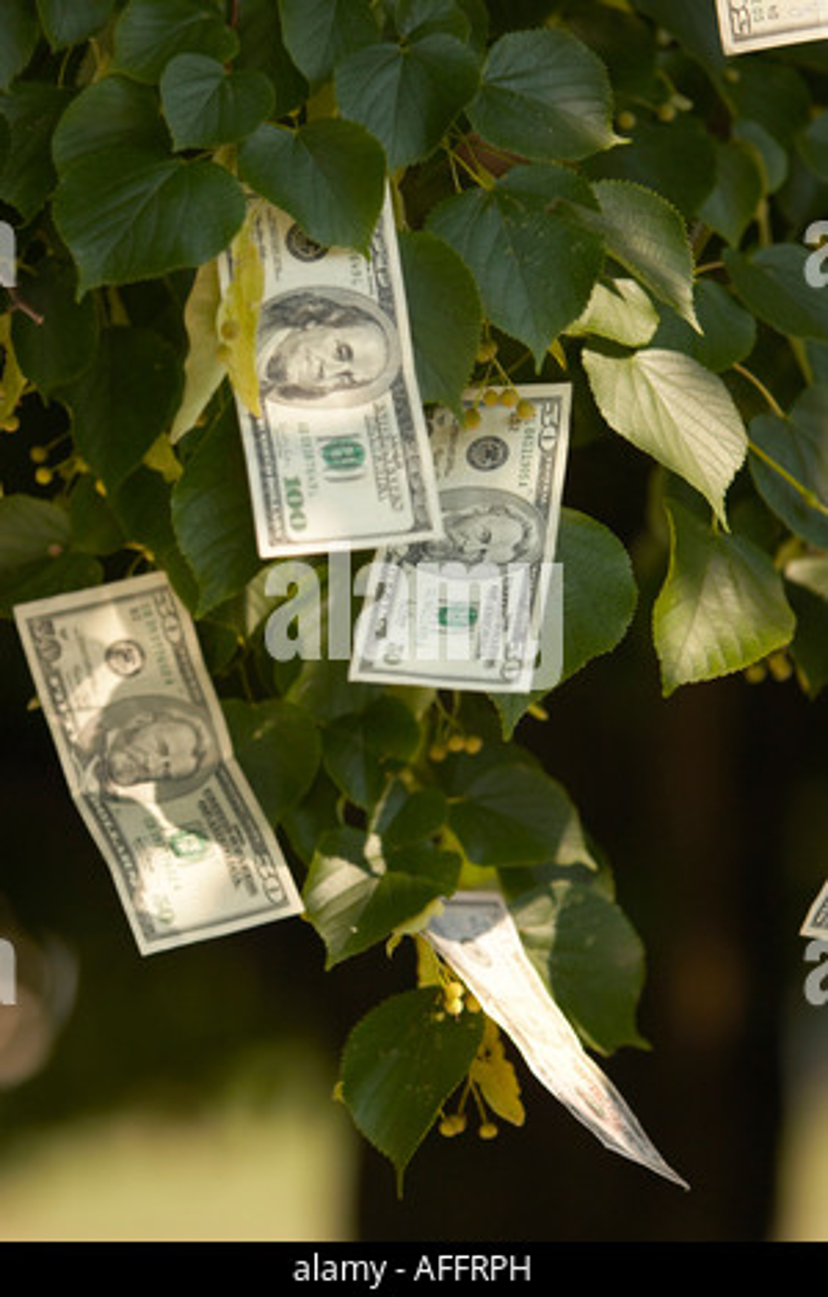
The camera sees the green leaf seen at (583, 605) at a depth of 89.2 centimeters.
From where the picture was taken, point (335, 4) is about 85.1 centimeters away.
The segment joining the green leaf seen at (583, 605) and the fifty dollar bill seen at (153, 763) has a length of 20.1 centimeters.
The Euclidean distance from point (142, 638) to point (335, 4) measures 27.4 centimeters.
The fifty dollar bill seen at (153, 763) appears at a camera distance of 97.5 centimeters.
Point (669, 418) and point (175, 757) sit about 25.1 centimeters from each other.
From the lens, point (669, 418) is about 88.7 centimeters away.
